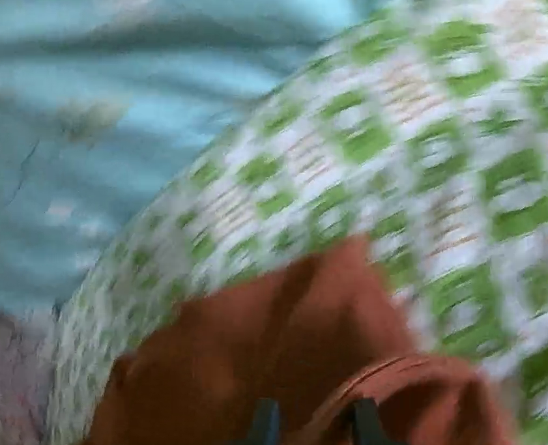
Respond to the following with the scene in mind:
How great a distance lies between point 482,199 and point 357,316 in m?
0.086

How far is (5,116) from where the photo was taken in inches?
12.16

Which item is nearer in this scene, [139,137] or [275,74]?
[275,74]

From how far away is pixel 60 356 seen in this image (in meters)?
0.555

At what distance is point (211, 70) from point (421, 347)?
0.795 ft

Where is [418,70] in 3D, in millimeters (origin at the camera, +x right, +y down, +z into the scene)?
(80, -91, 211)

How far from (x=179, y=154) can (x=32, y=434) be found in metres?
0.553

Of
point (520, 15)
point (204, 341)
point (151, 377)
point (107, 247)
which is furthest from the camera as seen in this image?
point (107, 247)

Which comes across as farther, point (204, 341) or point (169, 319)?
point (169, 319)

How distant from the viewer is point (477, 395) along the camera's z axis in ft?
0.401

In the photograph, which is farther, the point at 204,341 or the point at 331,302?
the point at 204,341

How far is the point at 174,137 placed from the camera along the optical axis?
1.106 ft

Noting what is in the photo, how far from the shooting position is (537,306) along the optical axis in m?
0.137

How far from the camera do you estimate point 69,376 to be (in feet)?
1.651

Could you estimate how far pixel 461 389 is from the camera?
0.411 ft

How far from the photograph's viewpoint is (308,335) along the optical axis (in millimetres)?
202

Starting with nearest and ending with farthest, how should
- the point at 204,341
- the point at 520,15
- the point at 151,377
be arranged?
1. the point at 520,15
2. the point at 204,341
3. the point at 151,377

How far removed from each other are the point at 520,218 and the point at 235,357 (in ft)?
0.627

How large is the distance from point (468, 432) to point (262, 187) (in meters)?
0.217

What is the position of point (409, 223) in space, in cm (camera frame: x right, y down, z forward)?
(7.2, -0.1, 20.7)

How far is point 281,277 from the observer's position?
0.820 ft

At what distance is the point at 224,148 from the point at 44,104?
174 millimetres

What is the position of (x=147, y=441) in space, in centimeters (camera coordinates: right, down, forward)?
(-11.3, 17.9, 29.2)
